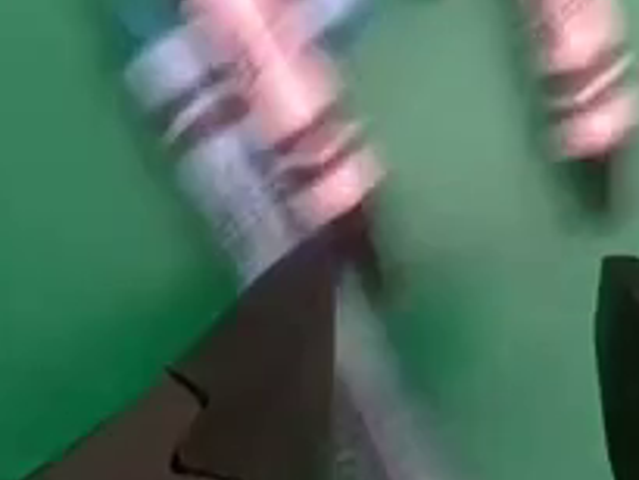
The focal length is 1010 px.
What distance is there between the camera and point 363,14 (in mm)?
131

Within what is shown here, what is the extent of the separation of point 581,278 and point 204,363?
76mm

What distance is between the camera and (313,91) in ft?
0.411

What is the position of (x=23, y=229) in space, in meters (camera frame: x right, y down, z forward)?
(-0.034, -0.002, 0.120)

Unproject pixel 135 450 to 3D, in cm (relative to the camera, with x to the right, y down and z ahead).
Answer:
(-1.2, 1.3, 6.7)

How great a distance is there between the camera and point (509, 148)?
138 millimetres

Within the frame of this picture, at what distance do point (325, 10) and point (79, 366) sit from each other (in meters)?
0.052

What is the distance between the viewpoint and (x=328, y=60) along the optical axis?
13.0 centimetres

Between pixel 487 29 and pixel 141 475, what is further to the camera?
pixel 487 29

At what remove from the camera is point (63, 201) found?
0.122 meters

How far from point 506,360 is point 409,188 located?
27mm

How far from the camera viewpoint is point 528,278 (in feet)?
0.455

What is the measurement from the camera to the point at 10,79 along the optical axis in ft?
0.393

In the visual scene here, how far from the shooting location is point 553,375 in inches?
5.50

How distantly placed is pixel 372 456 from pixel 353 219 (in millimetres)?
30

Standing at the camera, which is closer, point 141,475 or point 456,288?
point 141,475

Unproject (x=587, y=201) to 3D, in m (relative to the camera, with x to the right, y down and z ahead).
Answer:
(0.037, -0.006, 0.141)

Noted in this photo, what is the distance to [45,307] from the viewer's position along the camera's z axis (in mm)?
121

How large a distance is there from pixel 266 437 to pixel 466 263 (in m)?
0.071

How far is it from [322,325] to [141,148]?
44mm
